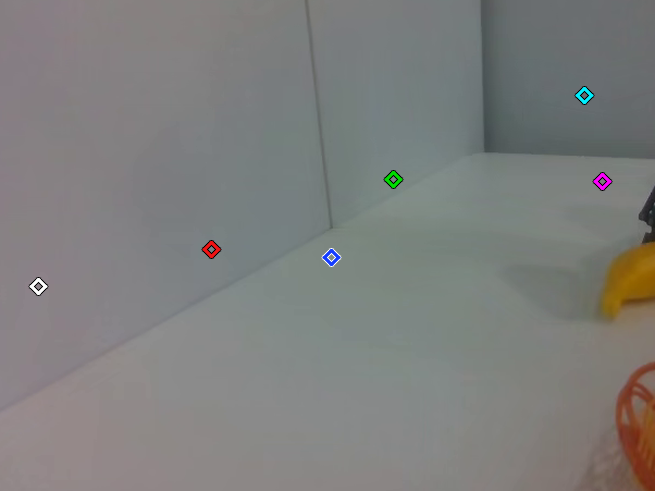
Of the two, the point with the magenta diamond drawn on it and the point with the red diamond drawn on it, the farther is the point with the magenta diamond drawn on it.
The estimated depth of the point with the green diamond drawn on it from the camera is 72.8 centimetres.
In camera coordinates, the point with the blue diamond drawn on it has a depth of 58.6 centimetres.
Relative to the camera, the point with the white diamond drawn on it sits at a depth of 41.6 centimetres.
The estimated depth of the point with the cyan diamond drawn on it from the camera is 82.3 centimetres.
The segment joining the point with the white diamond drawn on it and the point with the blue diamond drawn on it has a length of 25.1 centimetres.
